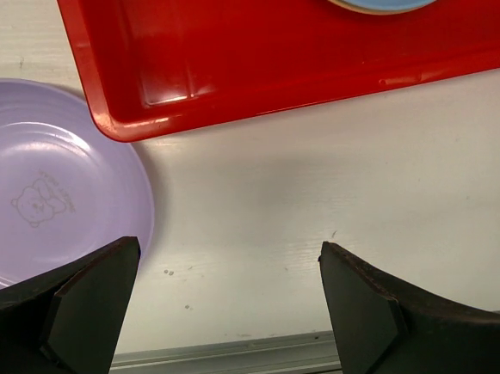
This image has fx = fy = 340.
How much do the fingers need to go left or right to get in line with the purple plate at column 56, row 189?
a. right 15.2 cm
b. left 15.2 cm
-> b
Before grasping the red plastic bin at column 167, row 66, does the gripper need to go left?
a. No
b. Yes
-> b
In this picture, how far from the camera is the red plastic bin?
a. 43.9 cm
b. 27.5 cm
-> b
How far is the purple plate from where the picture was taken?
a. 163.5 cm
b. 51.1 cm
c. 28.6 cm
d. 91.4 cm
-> c
